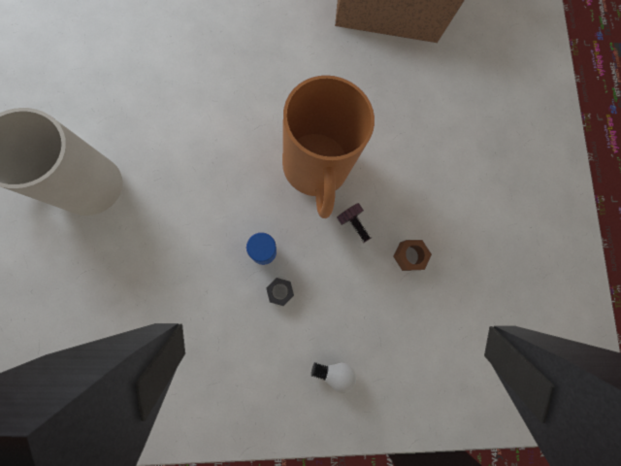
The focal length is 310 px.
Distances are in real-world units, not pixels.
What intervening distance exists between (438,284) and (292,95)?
0.25 m

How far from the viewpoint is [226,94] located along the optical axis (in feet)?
1.17

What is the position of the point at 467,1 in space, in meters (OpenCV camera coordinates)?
(0.211, -0.312, 0.414)

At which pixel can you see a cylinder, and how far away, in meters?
(261,249), 0.290 meters

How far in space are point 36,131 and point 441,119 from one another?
41.9cm

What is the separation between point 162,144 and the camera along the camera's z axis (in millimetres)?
340

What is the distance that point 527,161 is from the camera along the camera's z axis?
380 millimetres

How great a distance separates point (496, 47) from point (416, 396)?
44.5 centimetres

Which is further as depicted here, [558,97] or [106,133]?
[558,97]

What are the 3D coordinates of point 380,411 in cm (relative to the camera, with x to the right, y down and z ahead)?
(7.2, 18.1, 31.3)

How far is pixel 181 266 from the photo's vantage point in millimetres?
319

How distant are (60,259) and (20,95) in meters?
0.19

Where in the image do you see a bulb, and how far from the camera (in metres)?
(336, 376), 0.292 metres

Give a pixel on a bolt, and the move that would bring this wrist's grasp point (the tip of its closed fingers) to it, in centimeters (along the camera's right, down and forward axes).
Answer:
[352,217], offset (3.6, -5.2, 22.2)

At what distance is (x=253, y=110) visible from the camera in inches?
14.07

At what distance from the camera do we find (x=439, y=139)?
37.4 cm

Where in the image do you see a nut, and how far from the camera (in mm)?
(276, 300), 309 mm

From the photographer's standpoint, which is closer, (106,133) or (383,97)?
(106,133)

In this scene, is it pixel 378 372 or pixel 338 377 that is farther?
pixel 378 372

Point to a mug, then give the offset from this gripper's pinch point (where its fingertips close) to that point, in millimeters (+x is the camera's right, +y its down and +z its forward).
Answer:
(324, 131), offset (7, -151, 244)

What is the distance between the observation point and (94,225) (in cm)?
31.8

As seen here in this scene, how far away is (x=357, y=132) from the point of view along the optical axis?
29.9 centimetres
